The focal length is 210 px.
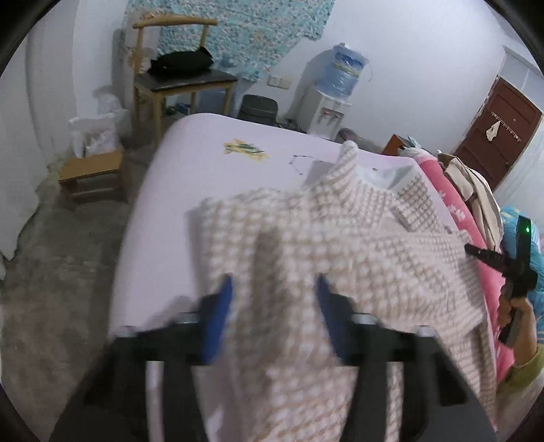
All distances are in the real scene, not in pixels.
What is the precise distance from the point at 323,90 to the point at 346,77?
0.203m

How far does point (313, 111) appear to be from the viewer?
1312 millimetres

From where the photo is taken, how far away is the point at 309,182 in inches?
11.24

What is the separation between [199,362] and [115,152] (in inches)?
34.21

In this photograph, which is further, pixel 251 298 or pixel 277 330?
pixel 251 298

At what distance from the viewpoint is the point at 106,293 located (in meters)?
0.503

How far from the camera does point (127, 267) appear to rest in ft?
0.501

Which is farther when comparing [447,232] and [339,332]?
[447,232]

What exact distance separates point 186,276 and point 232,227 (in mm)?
56

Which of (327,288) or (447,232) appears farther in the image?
(447,232)

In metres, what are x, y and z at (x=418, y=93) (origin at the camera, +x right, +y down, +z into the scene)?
(1.312, -1.213, 1.228)

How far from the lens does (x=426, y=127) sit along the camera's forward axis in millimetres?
1545

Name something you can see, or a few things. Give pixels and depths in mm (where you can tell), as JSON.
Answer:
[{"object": "wooden chair", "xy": [177, 82], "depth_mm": 591}, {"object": "water dispenser", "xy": [330, 102]}, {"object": "low stool", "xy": [92, 170]}, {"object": "brown door", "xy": [496, 136]}]

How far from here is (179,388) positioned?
0.044m

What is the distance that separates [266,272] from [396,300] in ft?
0.391

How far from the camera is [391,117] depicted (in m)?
1.447

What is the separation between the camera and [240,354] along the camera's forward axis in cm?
12.2

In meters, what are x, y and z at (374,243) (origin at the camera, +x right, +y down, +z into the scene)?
(0.112, 0.016, 0.210)
